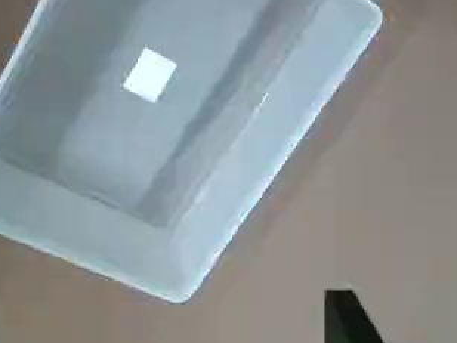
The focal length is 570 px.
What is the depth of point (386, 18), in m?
0.57
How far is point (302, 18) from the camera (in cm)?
55.4
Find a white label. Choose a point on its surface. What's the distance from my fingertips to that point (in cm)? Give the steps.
Where the fingertips would meet: pixel (161, 294), depth ≈ 15.6 cm
White label: pixel (150, 73), depth ≈ 55.5 cm
Forward = object depth − fingertip depth = 55.5 − 15.6 = 39.9 cm
Right of the fingertips ≈ -3.3 cm
Down from the fingertips ≈ -7.5 cm
Distance = √(forward² + right² + down²) = √(39.9² + (-3.3)² + (-7.5)²) = 40.7 cm
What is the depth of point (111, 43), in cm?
54.0
